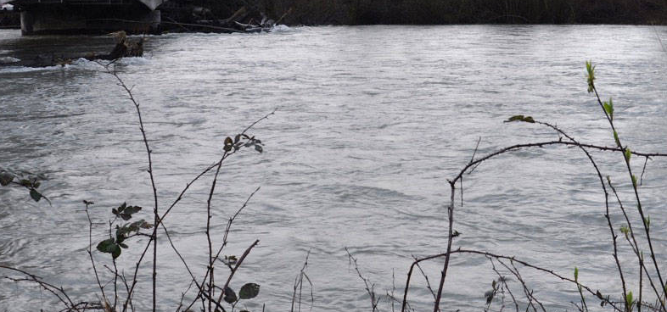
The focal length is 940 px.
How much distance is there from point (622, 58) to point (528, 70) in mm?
3462

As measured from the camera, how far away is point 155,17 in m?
37.2

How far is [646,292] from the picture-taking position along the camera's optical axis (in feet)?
14.2

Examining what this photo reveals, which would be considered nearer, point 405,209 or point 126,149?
point 405,209

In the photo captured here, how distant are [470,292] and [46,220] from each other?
2864 mm

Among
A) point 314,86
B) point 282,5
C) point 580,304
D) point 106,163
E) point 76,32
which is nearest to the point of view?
point 580,304

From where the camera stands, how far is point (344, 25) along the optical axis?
44.5m

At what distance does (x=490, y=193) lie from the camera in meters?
6.49

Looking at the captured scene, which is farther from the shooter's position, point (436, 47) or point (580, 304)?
point (436, 47)

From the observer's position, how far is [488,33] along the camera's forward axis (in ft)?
107

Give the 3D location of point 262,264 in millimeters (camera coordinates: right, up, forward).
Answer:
(-370, -568, 4938)

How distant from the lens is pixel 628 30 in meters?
34.6

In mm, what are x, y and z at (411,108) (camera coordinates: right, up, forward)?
(931, 558, 11068)

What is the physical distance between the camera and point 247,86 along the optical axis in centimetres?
1424

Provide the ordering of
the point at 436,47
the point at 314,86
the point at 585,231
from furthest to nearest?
the point at 436,47 > the point at 314,86 > the point at 585,231

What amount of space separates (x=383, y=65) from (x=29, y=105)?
7.68 metres

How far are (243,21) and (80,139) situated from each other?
106 feet

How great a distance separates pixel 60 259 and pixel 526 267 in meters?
2.44

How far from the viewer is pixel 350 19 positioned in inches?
1816

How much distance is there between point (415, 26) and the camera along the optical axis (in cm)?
4246

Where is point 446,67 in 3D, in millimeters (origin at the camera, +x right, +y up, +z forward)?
(2097, 1642, 17273)

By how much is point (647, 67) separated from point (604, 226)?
1170cm

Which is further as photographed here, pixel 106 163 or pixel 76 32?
pixel 76 32
